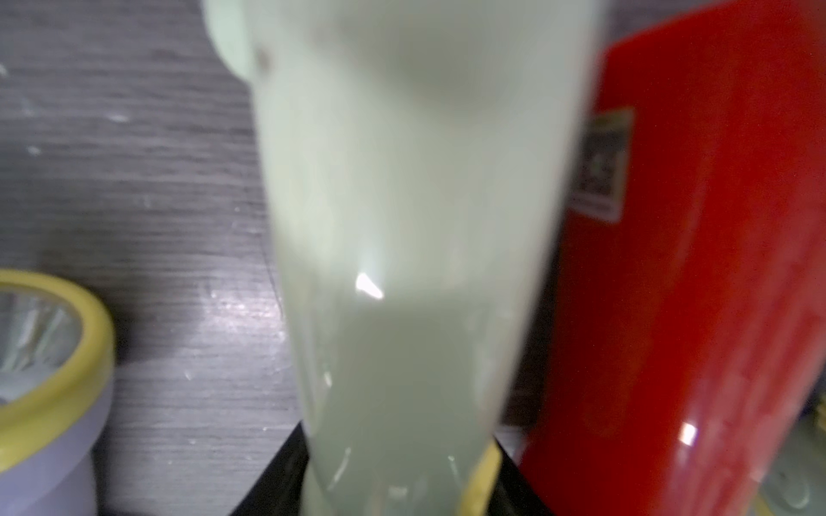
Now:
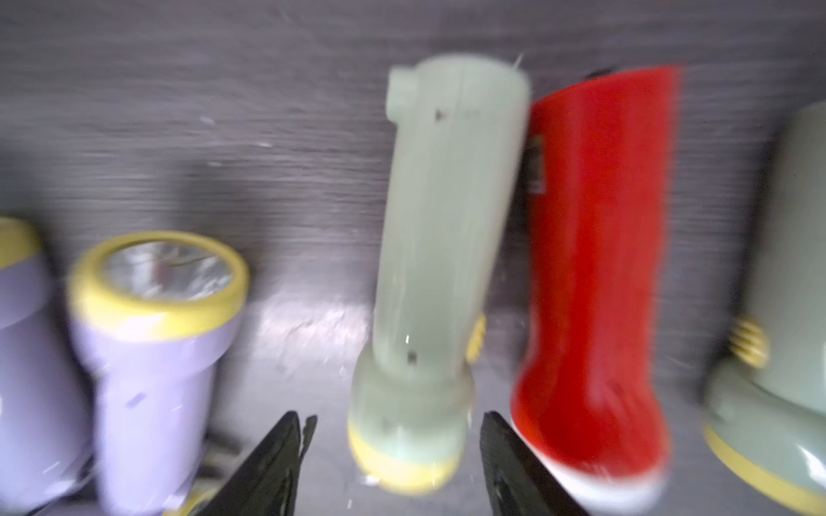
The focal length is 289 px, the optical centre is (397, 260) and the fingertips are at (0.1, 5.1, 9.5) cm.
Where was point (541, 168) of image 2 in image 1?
[620, 173]
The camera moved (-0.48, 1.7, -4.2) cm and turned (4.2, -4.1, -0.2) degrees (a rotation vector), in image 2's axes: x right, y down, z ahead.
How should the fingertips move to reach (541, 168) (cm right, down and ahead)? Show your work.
Match in image 1: (620, 173)
Lens distortion: small
Without the rotation = (620, 173) rotated by (-4.2, 4.1, 0.2) degrees = (650, 192)
Parallax in x = 650 - 541 = 109 px
Pixels from centre = 650 - 397 = 253 px
Depth = (focal length * move right - pixels from centre * move ahead) / parallax = (289 * (-0.48) - 253 * (-4.2)) / 109 = (-138.72 - (-1062.6)) / 109 = 923.88 / 109 = 8.5 cm
Right of the camera ~ 4.2 cm
Down from the camera ~ -2.5 cm
From the fingertips = (right, down, depth) - fingertips = (4.2, -2.5, 8.5) - (0.1, 5.1, 9.5) = (4.1, -7.6, -1.0) cm
Is that point where the fingertips would close? no
